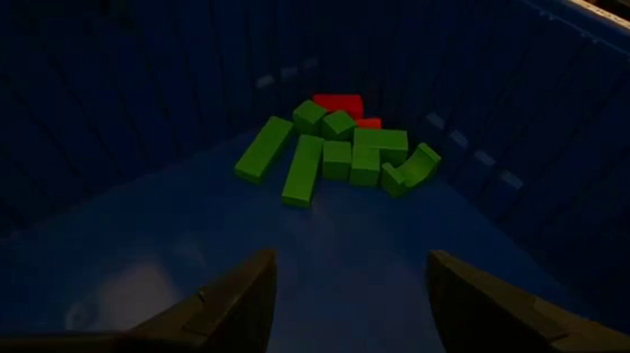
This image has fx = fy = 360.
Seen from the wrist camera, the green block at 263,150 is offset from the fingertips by 68 mm to the left.
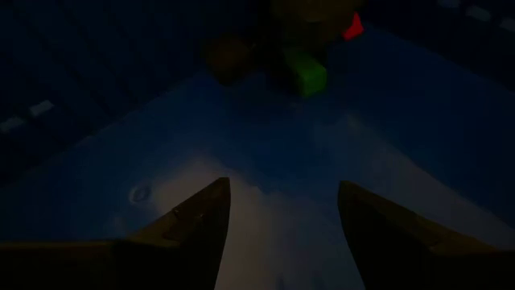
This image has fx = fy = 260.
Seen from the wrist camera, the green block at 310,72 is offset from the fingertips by 48 mm to the right.
